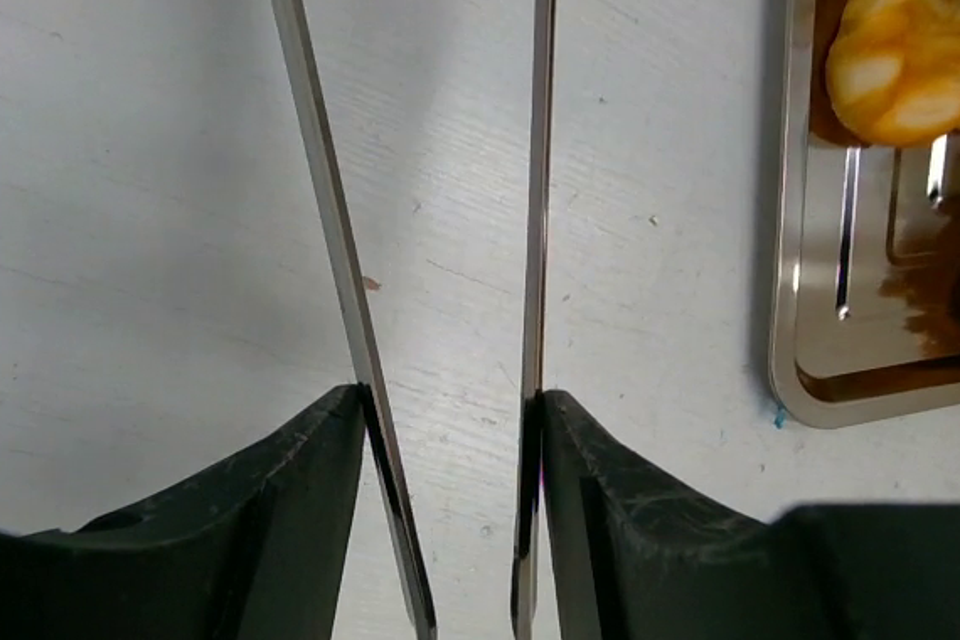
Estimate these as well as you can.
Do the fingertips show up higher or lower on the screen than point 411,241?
The fingertips are lower in the image.
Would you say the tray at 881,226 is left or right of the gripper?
I'd say right.
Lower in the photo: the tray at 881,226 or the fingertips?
In the photo, the fingertips appear lower than the tray at 881,226.
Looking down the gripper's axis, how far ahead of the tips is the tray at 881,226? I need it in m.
Estimated 0.126 metres.
